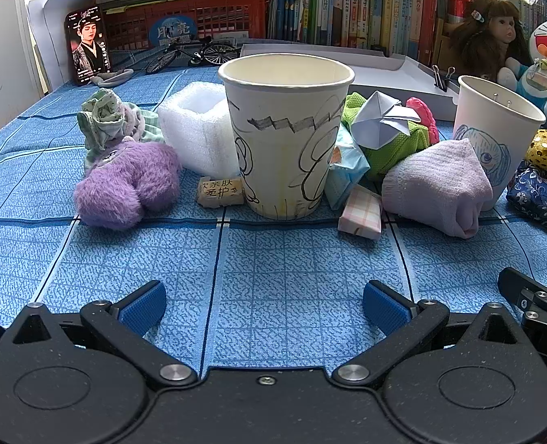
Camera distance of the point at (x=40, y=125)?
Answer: It's roughly 310 mm from the lens.
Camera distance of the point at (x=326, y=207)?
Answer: It's roughly 202 mm from the lens.
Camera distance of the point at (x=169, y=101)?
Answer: It's roughly 195 mm from the lens.
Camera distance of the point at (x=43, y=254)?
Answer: It's roughly 163 mm from the lens.
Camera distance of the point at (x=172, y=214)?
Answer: It's roughly 192 mm from the lens.
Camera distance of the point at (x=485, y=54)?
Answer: It's roughly 422 mm from the lens.
